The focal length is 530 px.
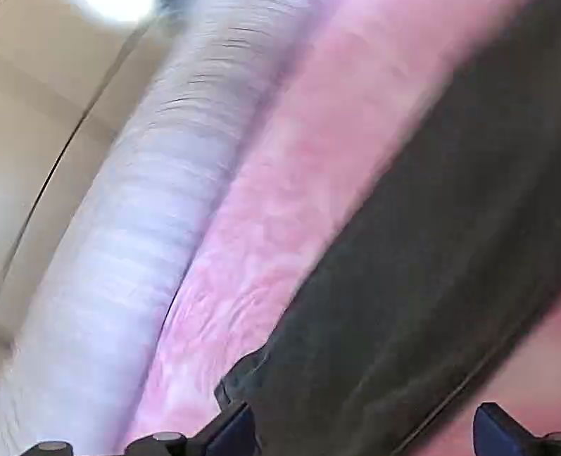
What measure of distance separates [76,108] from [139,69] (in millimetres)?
283

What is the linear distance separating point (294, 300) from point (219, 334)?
0.12 m

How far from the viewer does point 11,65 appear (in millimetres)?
1665

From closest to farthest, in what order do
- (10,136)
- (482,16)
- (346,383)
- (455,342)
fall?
(455,342)
(346,383)
(482,16)
(10,136)

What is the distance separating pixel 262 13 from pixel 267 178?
27.5 centimetres

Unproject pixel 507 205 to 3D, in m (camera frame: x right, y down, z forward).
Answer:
(0.103, -0.012, 0.222)

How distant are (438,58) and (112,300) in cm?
40.9

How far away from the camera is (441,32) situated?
1.341 ft

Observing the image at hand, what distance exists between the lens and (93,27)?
180.3 cm

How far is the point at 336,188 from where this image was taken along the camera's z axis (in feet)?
1.36

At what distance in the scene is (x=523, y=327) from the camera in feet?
0.60

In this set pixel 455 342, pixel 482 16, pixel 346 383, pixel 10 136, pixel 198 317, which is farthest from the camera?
pixel 10 136

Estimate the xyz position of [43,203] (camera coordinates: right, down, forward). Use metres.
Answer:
(-0.855, -0.105, 1.726)

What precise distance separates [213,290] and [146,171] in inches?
7.34

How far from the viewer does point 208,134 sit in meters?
0.61

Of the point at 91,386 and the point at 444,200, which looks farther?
the point at 91,386

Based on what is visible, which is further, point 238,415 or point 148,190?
point 148,190

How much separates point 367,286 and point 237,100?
0.40 meters

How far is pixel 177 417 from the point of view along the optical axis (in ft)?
1.46

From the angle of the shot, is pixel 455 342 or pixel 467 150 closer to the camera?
pixel 455 342

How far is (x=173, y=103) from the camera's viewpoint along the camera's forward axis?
64.8 cm

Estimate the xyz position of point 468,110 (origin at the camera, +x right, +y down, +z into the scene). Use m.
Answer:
(0.109, -0.072, 0.288)

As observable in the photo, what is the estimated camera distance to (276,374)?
331mm
